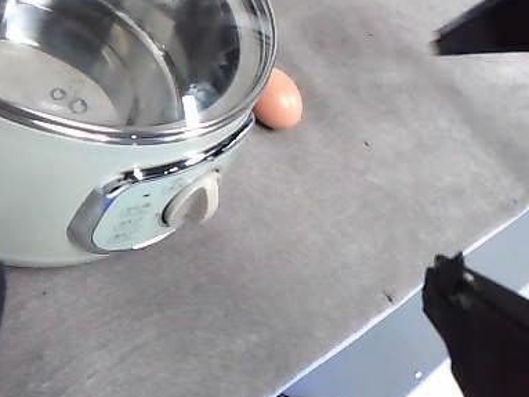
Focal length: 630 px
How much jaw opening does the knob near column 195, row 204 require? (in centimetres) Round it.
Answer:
3 cm.
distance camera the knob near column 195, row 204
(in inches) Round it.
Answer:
13 in.
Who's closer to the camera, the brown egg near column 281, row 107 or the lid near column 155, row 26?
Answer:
The lid.
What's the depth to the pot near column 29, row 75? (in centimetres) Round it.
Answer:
44 cm.
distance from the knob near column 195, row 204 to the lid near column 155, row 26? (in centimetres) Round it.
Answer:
15 cm.
